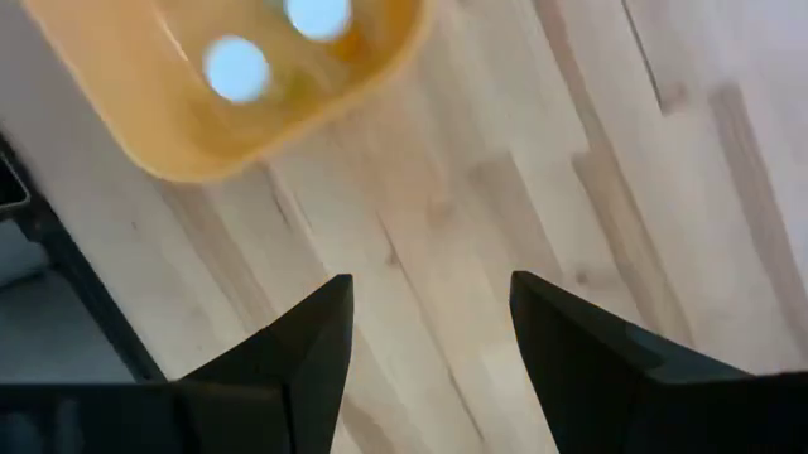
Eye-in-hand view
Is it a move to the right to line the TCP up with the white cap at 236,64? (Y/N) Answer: N
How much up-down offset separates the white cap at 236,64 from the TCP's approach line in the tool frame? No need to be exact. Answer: 58 millimeters up
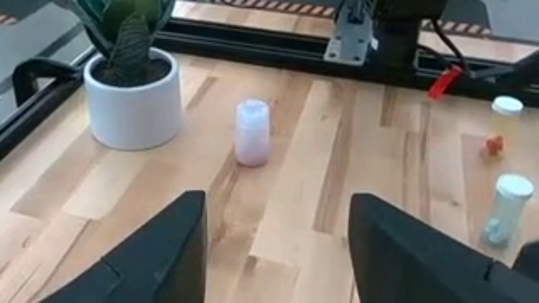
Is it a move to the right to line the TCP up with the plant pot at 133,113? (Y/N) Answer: N
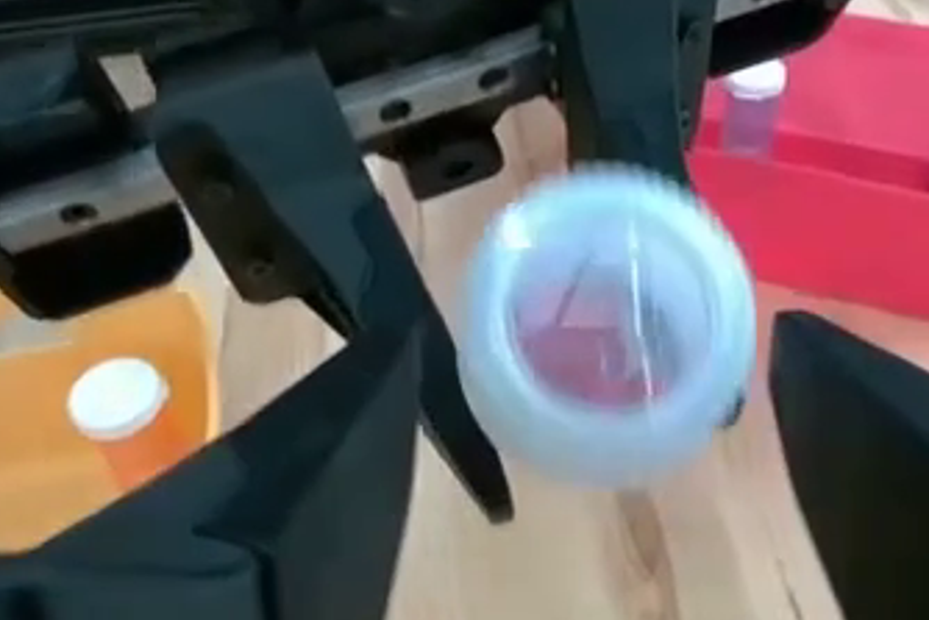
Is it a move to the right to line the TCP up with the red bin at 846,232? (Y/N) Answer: Y
